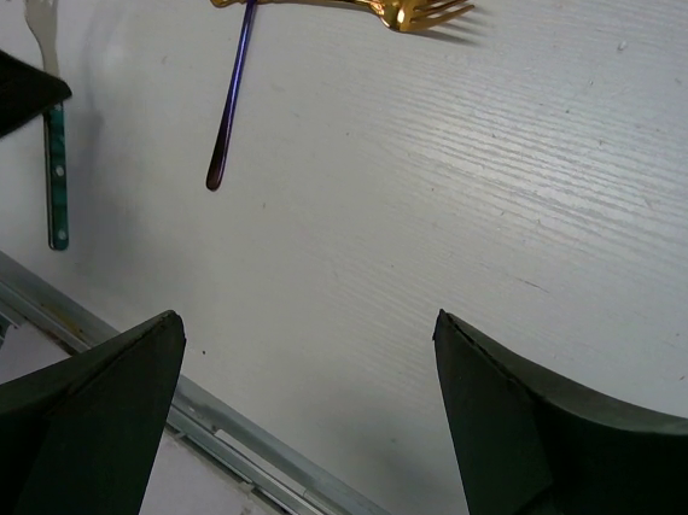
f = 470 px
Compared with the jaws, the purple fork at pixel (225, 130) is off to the left.
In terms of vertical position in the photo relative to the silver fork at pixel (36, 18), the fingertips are further down.
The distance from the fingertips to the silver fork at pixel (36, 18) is 43 centimetres.
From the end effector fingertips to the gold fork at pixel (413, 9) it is 22 centimetres.
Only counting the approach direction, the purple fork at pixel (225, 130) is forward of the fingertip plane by 20 centimetres.
